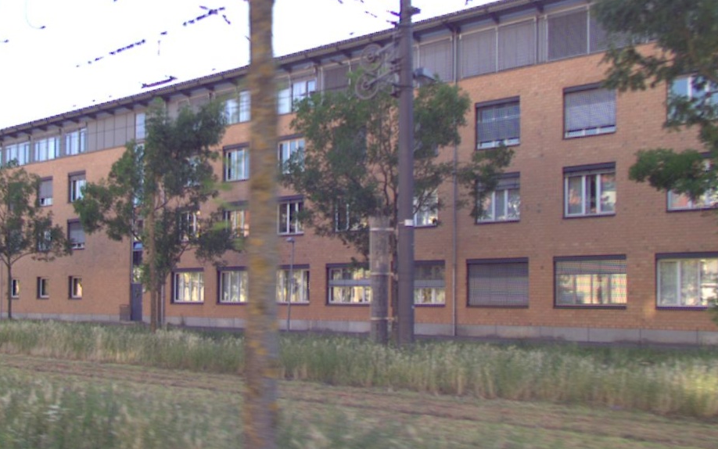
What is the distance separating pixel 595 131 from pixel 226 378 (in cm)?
2767

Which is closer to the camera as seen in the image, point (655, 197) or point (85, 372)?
point (85, 372)

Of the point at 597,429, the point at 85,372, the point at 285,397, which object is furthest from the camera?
the point at 85,372

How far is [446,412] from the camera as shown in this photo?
1052 centimetres

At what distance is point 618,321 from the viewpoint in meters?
31.6

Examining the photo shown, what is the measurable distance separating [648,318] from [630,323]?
665 millimetres

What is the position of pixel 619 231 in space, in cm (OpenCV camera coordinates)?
(977, 33, 3191)

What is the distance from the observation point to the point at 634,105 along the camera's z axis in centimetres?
3215

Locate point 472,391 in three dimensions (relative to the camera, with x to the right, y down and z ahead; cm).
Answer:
(170, 250, 1228)

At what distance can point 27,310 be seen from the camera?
5288cm

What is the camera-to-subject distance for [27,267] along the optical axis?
53.2 meters

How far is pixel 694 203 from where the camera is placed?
864 inches

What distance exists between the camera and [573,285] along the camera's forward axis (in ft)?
108

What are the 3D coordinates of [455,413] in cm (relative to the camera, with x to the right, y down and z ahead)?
(125, 242, 1046)

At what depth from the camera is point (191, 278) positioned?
44767 millimetres

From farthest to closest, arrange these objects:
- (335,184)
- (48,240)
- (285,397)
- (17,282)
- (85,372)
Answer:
(17,282) > (48,240) > (335,184) > (85,372) > (285,397)

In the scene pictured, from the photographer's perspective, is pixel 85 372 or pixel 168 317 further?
pixel 168 317

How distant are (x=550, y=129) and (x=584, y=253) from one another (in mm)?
5147

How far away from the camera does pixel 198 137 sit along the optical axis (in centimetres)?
2032

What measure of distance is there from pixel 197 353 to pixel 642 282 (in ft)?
68.2

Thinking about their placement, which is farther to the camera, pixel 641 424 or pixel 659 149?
pixel 659 149

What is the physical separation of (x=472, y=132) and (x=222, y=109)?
32.8m

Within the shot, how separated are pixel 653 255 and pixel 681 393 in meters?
21.5
